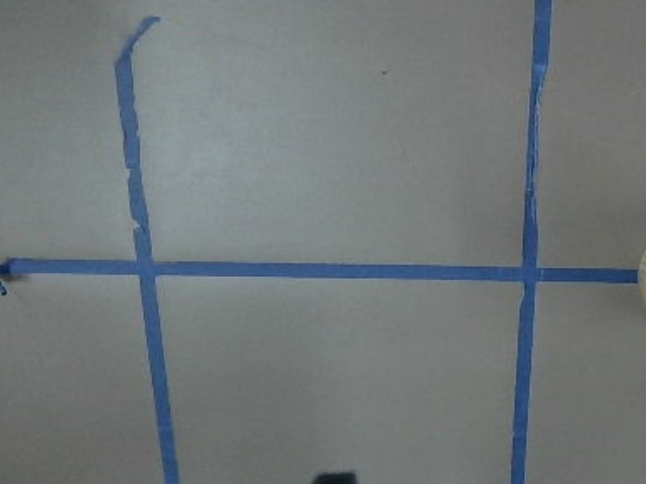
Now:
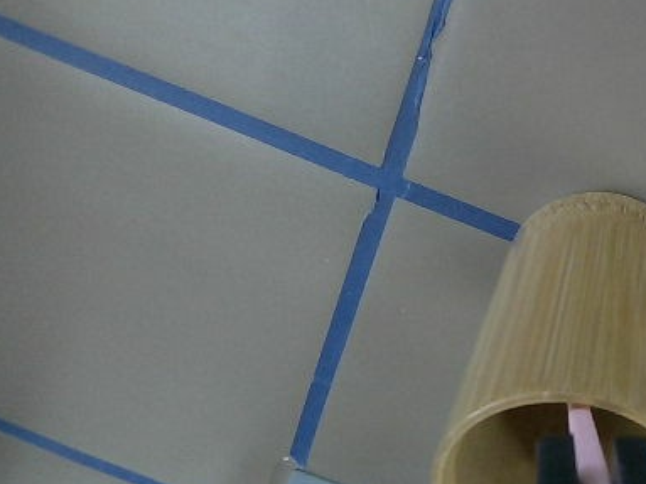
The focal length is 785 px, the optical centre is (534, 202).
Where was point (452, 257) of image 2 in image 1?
[584, 307]
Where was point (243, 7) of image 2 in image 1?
[413, 199]
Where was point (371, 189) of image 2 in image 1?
[519, 283]
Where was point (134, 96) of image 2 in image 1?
[352, 282]
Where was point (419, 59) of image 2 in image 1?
[528, 191]
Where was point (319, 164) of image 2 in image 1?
[482, 280]
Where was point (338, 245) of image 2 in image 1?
[507, 329]
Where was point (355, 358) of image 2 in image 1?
[538, 406]
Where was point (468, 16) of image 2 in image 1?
[550, 154]
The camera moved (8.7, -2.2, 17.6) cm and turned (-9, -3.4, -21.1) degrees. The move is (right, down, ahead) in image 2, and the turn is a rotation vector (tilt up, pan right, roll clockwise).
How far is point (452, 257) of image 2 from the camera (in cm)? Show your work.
Same point in image 1: (584, 307)
Lens distortion: small
Corrected for the turn = (584, 307) rotated by (9, 3.4, 21.1) degrees = (611, 205)
Shift in x = 611 - 452 = 159 px
Pixels from centre = 611 - 534 = 77 px
Depth = (focal length * move right - pixels from centre * move ahead) / shift = (785 * 8.7 - 77 * 17.6) / 159 = (6829.5 - 1355.2) / 159 = 5474.3 / 159 = 34.4 cm
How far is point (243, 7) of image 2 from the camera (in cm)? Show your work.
Same point in image 1: (413, 199)
Lens distortion: small
Corrected for the turn = (413, 199) rotated by (9, 3.4, 21.1) degrees = (490, 42)
Shift in x = 490 - 243 = 247 px
Pixels from centre = 490 - 534 = -44 px
Depth = (focal length * move right - pixels from centre * move ahead) / shift = (785 * 8.7 - (-44) * 17.6) / 247 = (6829.5 - (-774.4)) / 247 = 7603.9 / 247 = 30.8 cm
